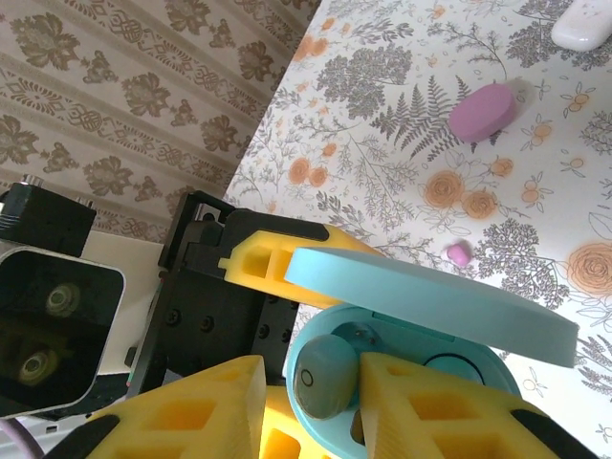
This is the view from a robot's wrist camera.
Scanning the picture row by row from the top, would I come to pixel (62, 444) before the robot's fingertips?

No.

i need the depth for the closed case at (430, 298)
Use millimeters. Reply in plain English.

That's 61 millimetres.

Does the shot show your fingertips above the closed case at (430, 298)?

No.

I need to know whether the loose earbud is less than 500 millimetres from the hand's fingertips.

yes

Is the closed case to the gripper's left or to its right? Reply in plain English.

The closed case? right.

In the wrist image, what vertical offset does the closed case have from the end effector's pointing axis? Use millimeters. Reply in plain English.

Shift 36 millimetres up to line up.

